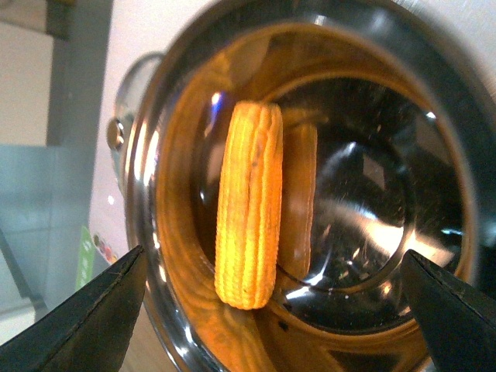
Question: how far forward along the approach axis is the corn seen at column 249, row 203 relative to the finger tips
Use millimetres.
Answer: approx. 107 millimetres

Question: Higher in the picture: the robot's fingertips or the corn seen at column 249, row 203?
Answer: the corn seen at column 249, row 203

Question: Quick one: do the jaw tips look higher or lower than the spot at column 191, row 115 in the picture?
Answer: lower

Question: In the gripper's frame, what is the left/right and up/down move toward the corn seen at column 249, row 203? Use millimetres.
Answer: 7 millimetres left / 47 millimetres down

